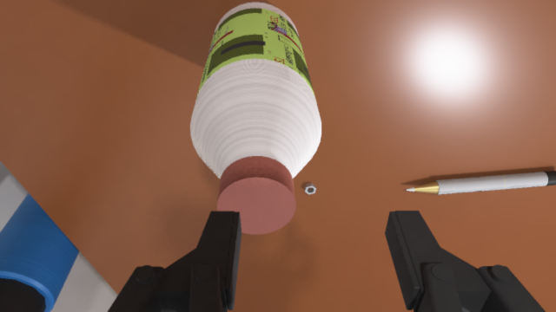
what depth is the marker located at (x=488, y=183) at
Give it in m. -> 0.356 meters
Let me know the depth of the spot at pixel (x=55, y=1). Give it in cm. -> 25.6 centimeters
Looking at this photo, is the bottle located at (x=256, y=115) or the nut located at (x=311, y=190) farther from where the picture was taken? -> the nut
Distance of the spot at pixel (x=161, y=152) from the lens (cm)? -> 33.4 centimeters
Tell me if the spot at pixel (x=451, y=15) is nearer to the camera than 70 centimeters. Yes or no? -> yes
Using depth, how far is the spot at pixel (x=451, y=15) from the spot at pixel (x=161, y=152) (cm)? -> 25.4 centimeters
